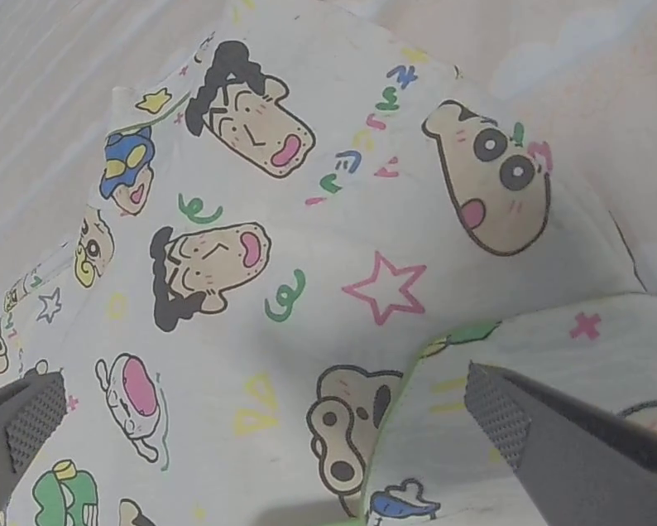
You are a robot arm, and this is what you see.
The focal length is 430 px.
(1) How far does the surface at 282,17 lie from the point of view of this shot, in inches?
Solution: 6.0 in
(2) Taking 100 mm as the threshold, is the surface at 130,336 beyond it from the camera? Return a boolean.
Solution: true
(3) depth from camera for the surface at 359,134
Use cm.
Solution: 16.5 cm
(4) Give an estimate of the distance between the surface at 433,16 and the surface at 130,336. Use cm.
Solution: 20.5 cm
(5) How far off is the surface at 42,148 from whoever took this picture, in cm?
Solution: 31.3 cm
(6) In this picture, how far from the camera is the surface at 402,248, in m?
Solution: 0.150 m
